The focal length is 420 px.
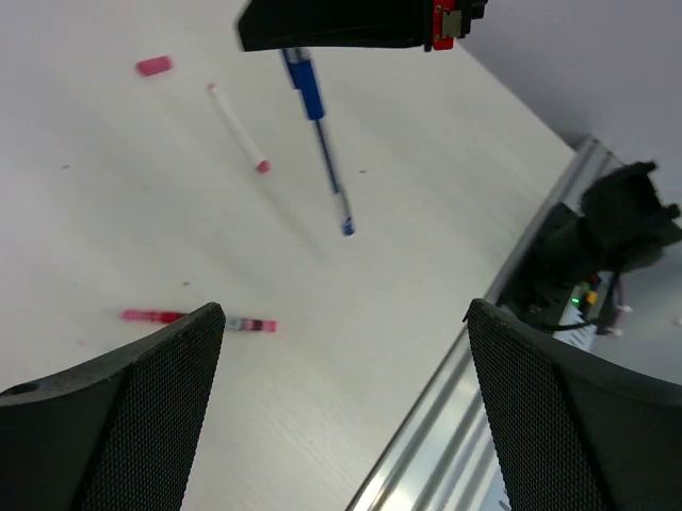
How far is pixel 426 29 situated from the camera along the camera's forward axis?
0.512ft

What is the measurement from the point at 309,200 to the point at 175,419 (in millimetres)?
318

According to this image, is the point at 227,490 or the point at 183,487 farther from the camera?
the point at 227,490

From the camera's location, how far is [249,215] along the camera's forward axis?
0.38 metres

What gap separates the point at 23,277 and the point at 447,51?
59.6 cm

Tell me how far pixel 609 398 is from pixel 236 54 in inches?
19.24

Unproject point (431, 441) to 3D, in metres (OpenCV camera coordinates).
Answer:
(0.071, 0.155, 0.350)

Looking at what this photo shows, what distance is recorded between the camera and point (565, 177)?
0.60m

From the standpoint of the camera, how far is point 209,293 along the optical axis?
33.5cm

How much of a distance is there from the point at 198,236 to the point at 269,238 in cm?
6.0

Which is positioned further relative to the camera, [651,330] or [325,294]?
[651,330]

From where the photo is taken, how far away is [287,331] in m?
0.35

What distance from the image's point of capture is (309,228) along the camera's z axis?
1.301 ft

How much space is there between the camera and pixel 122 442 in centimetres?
8.4

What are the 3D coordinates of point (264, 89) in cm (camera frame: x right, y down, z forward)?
(-8.9, -18.1, 45.0)

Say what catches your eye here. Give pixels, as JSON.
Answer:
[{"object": "blue pen", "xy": [315, 128]}]

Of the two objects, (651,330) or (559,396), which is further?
(651,330)

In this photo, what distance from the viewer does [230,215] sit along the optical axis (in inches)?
14.61
